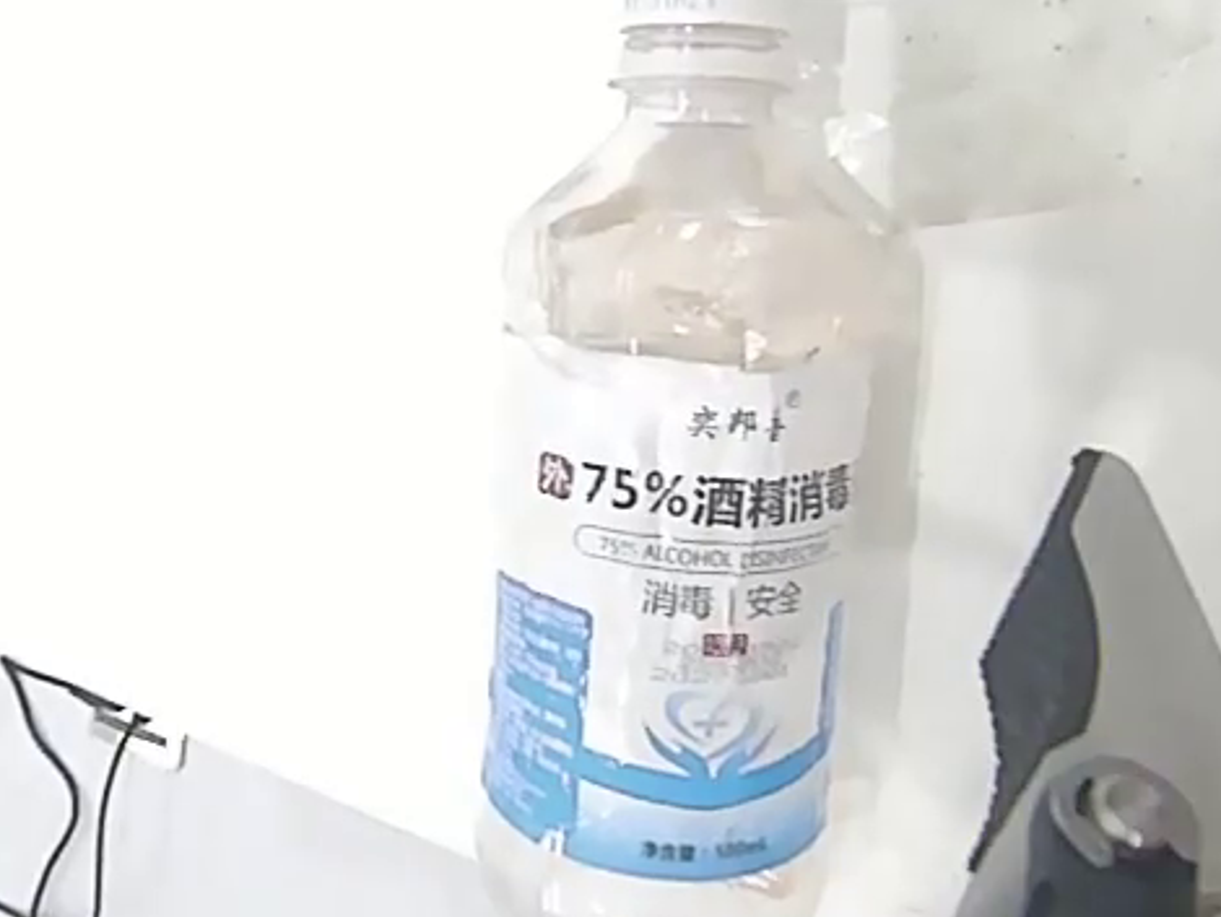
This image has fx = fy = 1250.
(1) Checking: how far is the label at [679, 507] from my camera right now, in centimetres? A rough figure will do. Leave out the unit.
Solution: 20
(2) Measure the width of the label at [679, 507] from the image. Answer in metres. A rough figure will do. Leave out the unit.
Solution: 0.06
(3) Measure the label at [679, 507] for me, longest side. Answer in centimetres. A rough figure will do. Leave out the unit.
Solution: 9
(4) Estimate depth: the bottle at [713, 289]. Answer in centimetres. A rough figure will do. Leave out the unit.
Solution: 20
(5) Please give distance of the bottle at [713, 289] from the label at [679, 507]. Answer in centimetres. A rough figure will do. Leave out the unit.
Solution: 4
